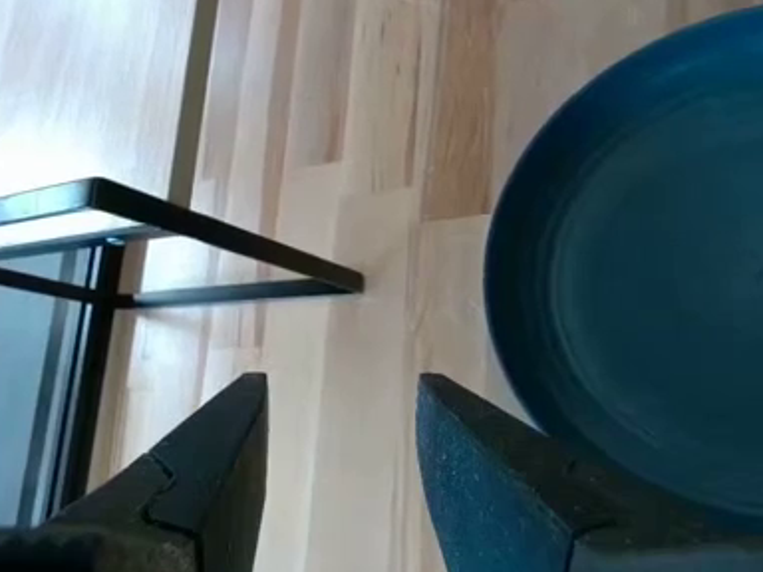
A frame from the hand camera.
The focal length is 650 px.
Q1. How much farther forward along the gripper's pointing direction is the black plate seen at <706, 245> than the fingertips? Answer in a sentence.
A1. The remaining forward travel before the fingers are even with the black plate seen at <706, 245> is 151 mm.

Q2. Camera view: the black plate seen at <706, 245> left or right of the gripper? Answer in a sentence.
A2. To grasp the black plate seen at <706, 245>, the jaws have to slide right.

